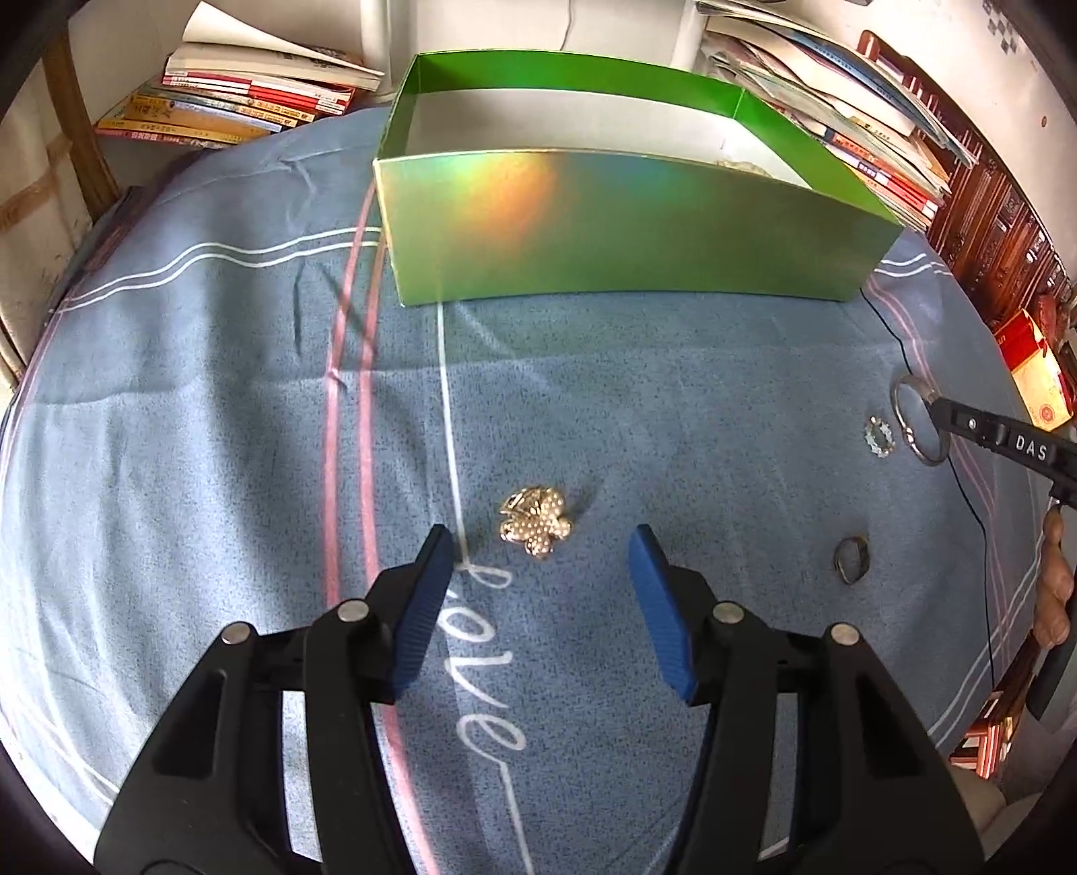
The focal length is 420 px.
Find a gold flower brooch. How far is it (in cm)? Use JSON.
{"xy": [536, 522], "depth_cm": 13.0}
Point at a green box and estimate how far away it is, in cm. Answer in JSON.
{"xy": [627, 223], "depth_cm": 14.7}
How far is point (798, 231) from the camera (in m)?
0.155
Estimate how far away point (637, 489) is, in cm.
14.2
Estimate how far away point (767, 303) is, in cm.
19.8
